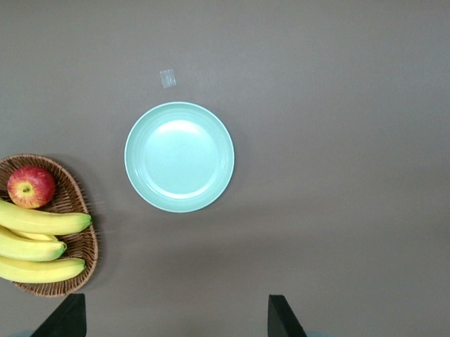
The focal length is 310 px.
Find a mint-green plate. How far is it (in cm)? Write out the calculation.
Location: (178, 150)
Edges: (179, 102), (179, 212)
Apparent span = 212 - 102 = 110 px
Real span ≈ 19.7 cm
Depth = focal length · real span / apparent span = 310 · 19.7 / 110 = 55.5 cm
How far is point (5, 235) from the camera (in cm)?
52.6
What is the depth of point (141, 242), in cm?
60.3
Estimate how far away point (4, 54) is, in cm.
56.1
